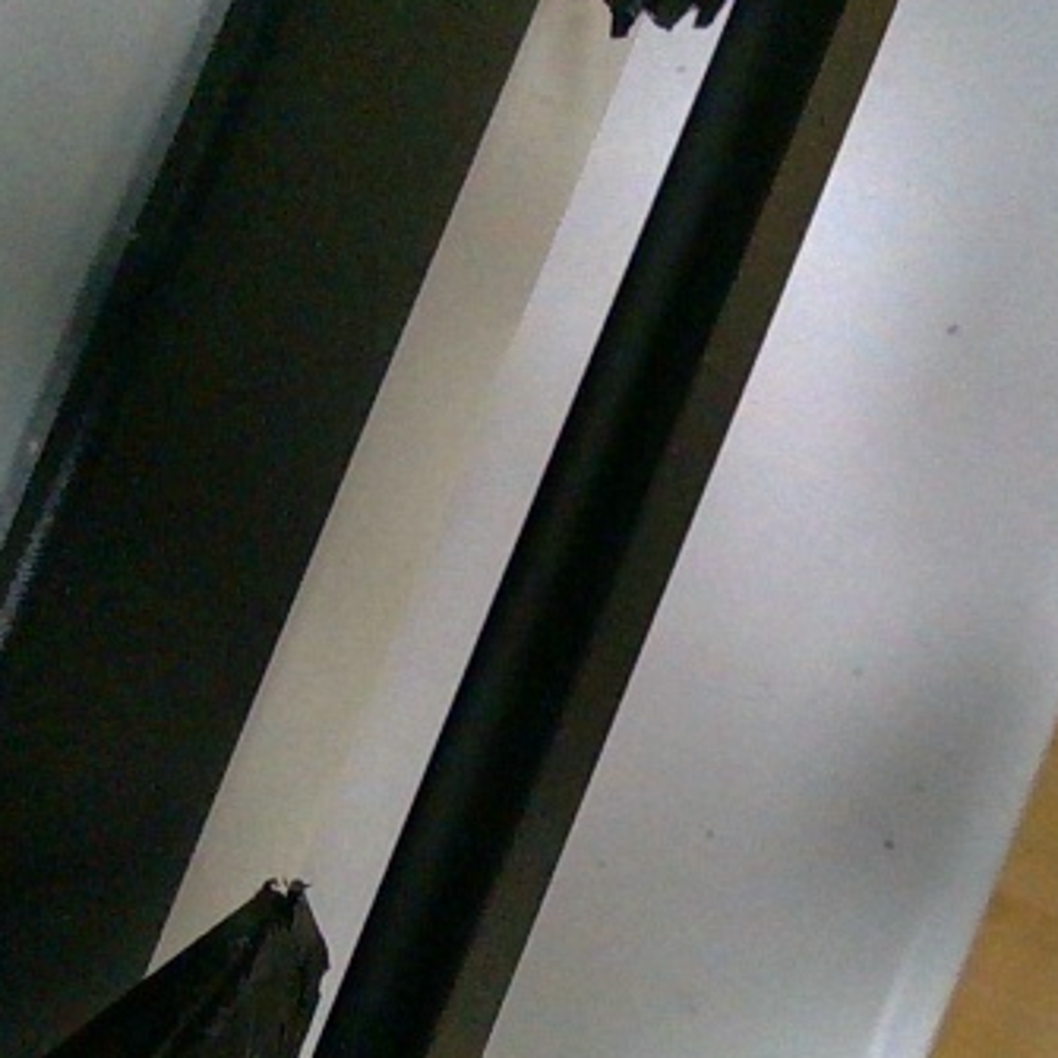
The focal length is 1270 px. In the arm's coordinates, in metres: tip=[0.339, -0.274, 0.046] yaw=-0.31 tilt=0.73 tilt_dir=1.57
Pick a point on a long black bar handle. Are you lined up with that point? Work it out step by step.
Long black bar handle: pixel (529, 652)
Spot straight below the gripper: (925, 877)
Offset right in the picture ≈ -0.016 m
Offset up in the picture ≈ 0.018 m
Picture right, in the arm's axes = (cos(yaw), sin(yaw)) = (cos(-0.31), sin(-0.31)) = (0.952, -0.305)
Picture up, in the arm's axes = (-sin(yaw), cos(yaw)) = (0.305, 0.952)
Move = offset right × picture right + offset up × picture up = -0.016 × (0.952, -0.305) + 0.018 × (0.305, 0.952) = (-0.010, 0.022) m
Target = tip + move = (0.339, -0.274) + (-0.010, 0.022) = (0.329, -0.252) m
Distance to move = √((-0.010)² + 0.022²) = 0.024 m
Lined up (within 0.02 m)? 0.024 ≥ 0.02, so no
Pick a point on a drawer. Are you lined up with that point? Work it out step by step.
Drawer: pixel (911, 652)
Spot straight below the gripper: (925, 877)
Offset right in the picture ≈ -0.002 m
Offset up in the picture ≈ 0.043 m
Picture right, in the arm's axes = (cos(yaw), sin(yaw)) = (cos(-0.31), sin(-0.31)) = (0.952, -0.305)
Picture up, in the arm's axes = (-sin(yaw), cos(yaw)) = (0.305, 0.952)
Move = offset right × picture right + offset up × picture up = -0.002 × (0.952, -0.305) + 0.043 × (0.305, 0.952) = (0.011, 0.042) m
Target = tip + move = (0.339, -0.274) + (0.011, 0.042) = (0.350, -0.232) m
Distance to move = √(0.011² + 0.042²) = 0.043 m
Lined up (within 0.02 m)? 0.043 ≥ 0.02, so no
